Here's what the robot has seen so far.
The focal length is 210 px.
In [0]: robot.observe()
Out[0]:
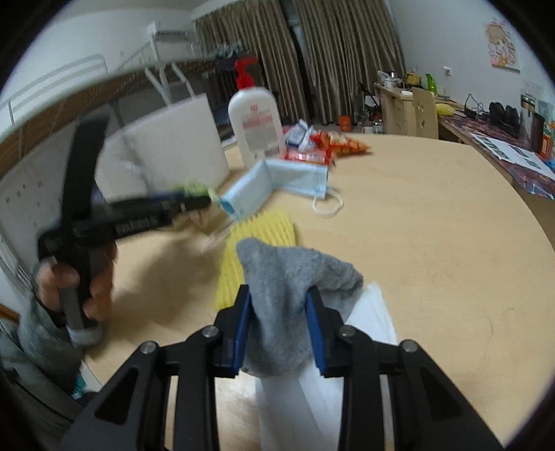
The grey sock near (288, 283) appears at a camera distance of eleven centimetres.
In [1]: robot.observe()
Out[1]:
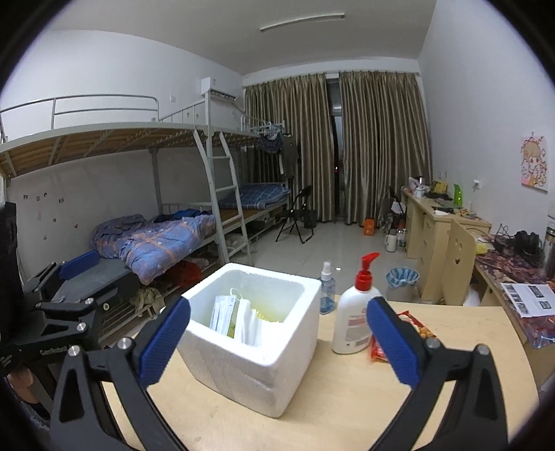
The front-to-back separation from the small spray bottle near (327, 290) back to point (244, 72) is two hundred eighty-three centimetres.
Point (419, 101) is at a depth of two hundred thirty-two centimetres.
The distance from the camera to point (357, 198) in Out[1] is three hundred thirty-two centimetres.
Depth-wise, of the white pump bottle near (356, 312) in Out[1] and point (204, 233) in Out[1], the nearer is the white pump bottle near (356, 312) in Out[1].
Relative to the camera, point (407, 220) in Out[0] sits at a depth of twenty centimetres.
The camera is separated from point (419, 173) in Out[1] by two hundred seventy-two centimetres.
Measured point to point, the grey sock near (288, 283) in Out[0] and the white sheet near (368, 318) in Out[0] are seven centimetres apart.
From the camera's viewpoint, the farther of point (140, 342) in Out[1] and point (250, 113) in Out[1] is point (250, 113) in Out[1].
